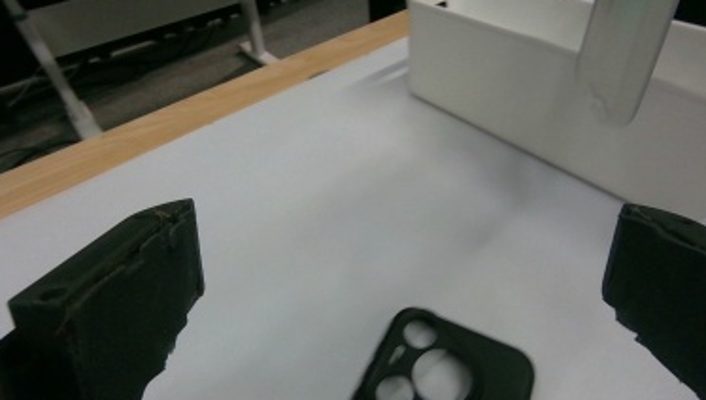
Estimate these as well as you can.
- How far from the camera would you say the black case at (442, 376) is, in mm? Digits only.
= 203
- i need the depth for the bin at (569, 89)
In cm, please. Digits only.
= 27.3
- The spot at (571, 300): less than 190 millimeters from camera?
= No
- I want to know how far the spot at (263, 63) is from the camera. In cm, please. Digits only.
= 175.4
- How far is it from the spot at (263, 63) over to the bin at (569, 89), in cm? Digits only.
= 165.3
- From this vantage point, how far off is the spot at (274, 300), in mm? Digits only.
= 245
